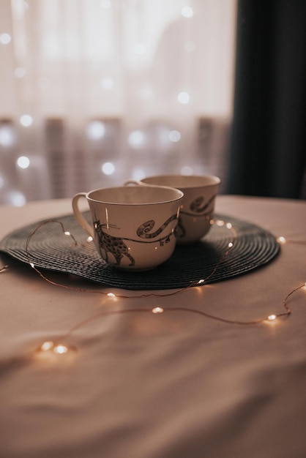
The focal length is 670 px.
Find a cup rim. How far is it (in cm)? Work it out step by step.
Pixel: (135, 203)
Endpoints: (86, 196), (183, 195)
Size in the image = √((183 - 86)² + (196 - 195)²) = 97 px
Actual size ≈ 9.7 cm
Depth = focal length · actual size / size in the image = 670 · 9.7 / 97 = 67.0 cm
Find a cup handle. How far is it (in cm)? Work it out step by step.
Pixel: (80, 215)
Endpoints: (75, 194), (92, 238)
Size in the image = √((92 - 75)² + (238 - 194)²) = 47 px
Actual size ≈ 4.8 cm
Depth = focal length · actual size / size in the image = 670 · 4.8 / 47 = 68.4 cm
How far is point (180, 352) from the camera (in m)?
0.523
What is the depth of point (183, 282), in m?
0.621
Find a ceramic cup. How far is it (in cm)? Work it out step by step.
Pixel: (131, 224)
Endpoints: (74, 214), (173, 231)
Size in the image = √((173 - 74)² + (231 - 214)²) = 100 px
Actual size ≈ 9.6 cm
Depth = focal length · actual size / size in the image = 670 · 9.6 / 100 = 64.3 cm
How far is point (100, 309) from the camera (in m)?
0.579
